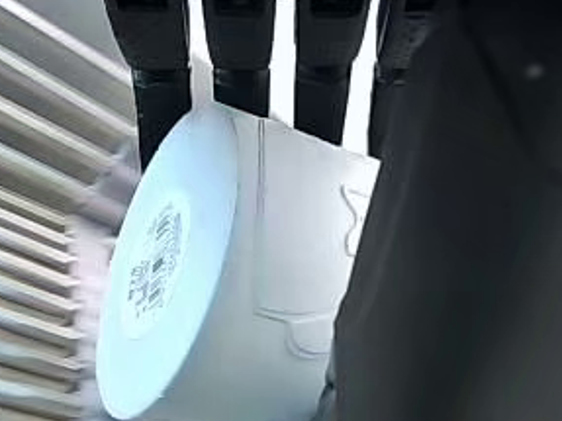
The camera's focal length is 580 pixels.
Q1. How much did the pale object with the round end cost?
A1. The photo can't show its price.

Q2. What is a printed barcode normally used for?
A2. It is scanned to identify a product.

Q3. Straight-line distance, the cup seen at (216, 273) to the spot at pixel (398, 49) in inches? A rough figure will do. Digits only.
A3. 3

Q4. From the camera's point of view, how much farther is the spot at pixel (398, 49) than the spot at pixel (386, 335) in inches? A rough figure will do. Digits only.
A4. 3

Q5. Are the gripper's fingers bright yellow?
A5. No, the fingers are black.

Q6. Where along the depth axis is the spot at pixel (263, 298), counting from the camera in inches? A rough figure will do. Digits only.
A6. 4

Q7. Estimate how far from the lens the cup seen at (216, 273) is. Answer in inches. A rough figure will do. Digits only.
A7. 4

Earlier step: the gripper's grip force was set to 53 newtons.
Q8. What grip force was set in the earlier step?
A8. 53 newtons

